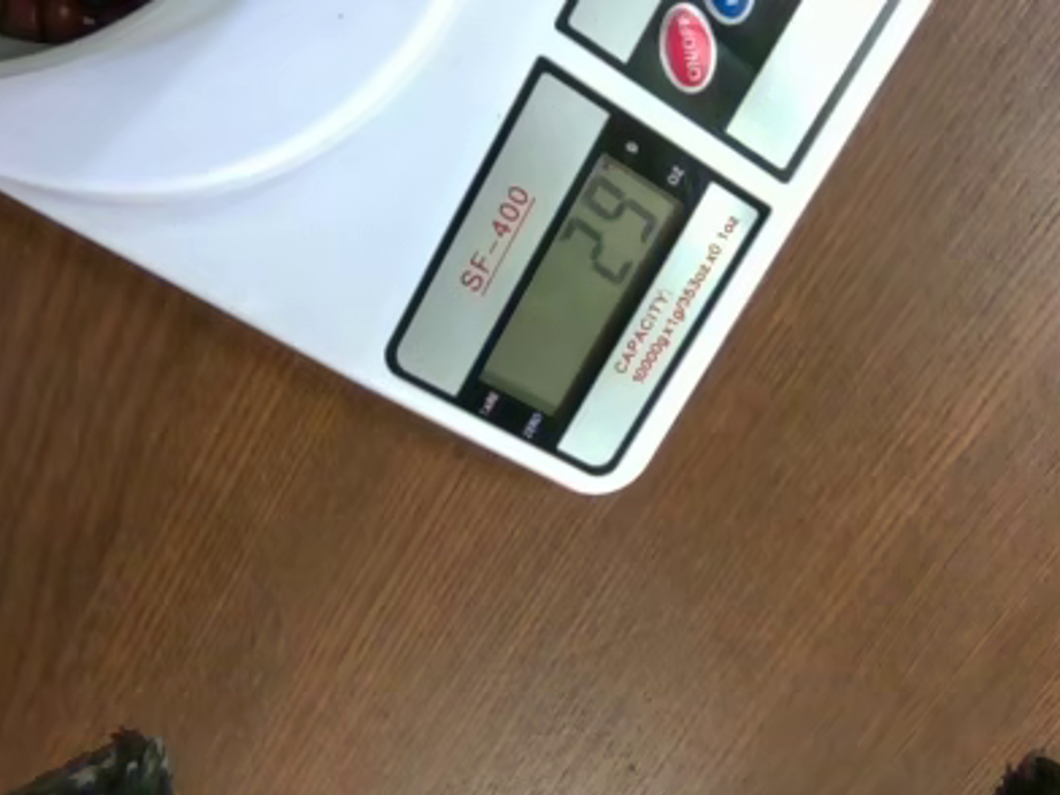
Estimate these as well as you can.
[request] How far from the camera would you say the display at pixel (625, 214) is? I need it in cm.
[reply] 17.9
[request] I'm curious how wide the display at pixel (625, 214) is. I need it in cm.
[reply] 1.8
